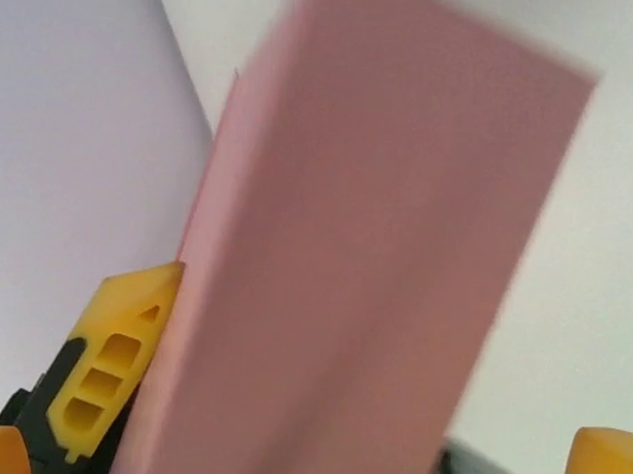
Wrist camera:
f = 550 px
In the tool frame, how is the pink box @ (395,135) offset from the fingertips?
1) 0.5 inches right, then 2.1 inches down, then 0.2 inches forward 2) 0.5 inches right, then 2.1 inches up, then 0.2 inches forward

2

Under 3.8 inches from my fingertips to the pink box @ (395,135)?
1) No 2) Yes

2

